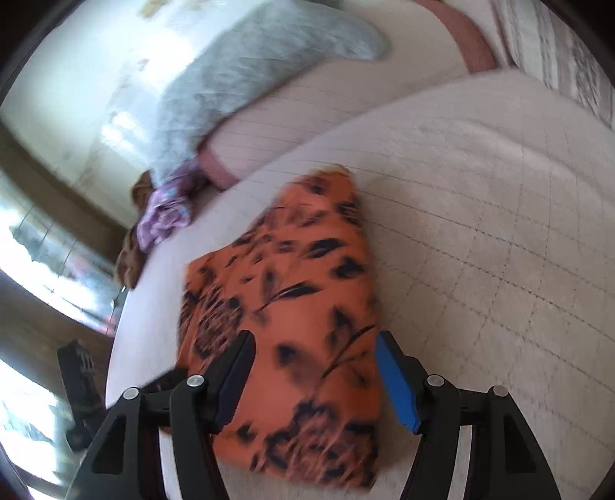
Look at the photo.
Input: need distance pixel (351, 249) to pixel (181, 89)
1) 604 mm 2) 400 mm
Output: 1
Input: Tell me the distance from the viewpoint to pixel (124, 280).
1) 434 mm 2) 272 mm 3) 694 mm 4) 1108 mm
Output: 3
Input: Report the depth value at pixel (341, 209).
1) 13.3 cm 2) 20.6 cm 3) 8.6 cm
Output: 2
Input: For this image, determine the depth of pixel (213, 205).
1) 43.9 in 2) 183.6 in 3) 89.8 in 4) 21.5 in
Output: 4
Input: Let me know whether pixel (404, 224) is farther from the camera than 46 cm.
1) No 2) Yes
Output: 1
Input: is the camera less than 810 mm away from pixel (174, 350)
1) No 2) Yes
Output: 2
